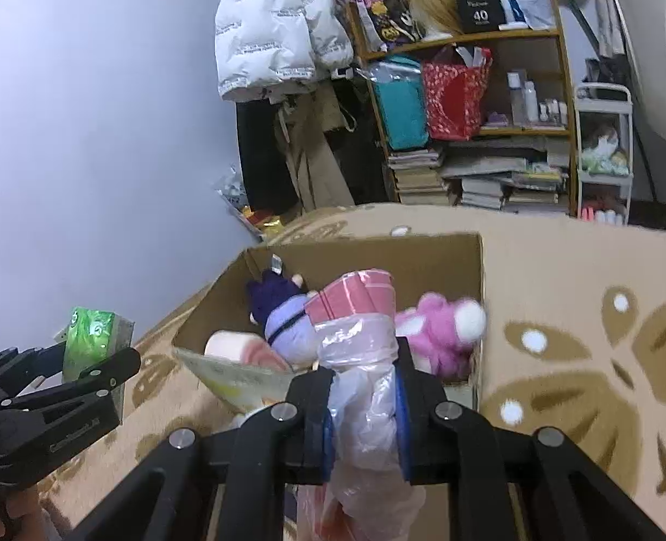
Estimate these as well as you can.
**Question:** Need depth of the pink plastic bag at <360, 444> from the camera.
(A) 140mm
(B) 88mm
**Answer:** (B) 88mm

**Question:** Please tell me the depth of point <487, 193> as seen from the camera.
(A) 1069mm
(B) 544mm
**Answer:** (A) 1069mm

**Question:** How far is point <487, 193> from point <99, 243>?
(A) 291mm
(B) 3047mm
(C) 1393mm
(D) 637mm
**Answer:** (C) 1393mm

**Question:** camera to point <471, 134> distance pls
(A) 1629mm
(B) 923mm
**Answer:** (B) 923mm

